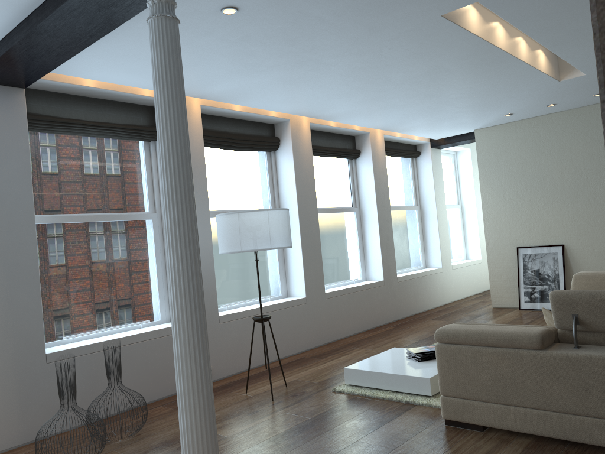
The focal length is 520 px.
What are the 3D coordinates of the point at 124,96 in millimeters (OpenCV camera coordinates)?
(-1762, -1293, 5200)

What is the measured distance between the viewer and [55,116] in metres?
4.82

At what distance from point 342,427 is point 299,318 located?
9.10ft

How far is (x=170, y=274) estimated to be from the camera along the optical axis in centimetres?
260

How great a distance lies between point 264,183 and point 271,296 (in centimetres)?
148

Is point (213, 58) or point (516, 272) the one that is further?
point (516, 272)

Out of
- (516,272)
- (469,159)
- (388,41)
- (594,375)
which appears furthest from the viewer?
(469,159)

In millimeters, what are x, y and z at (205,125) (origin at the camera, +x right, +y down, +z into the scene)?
(-1142, -1190, 6154)

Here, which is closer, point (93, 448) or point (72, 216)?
point (93, 448)

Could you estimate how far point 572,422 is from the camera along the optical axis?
10.4ft

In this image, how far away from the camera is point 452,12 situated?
13.4 ft

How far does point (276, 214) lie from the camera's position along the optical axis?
4.73 meters

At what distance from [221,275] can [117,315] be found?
137 centimetres

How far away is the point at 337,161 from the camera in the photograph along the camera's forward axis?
26.7ft

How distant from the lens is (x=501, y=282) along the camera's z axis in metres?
8.63

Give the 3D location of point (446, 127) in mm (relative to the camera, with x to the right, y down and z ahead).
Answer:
(2297, -1590, 8366)

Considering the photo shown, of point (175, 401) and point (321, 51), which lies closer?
point (321, 51)

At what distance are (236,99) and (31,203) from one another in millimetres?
2343

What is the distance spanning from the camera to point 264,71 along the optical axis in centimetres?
482

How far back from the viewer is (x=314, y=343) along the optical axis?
22.4 feet

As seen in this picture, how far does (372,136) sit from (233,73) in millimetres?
3868

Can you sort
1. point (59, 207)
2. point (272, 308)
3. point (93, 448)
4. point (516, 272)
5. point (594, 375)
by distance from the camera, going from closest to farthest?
point (594, 375), point (93, 448), point (59, 207), point (272, 308), point (516, 272)

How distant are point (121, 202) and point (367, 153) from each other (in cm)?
419
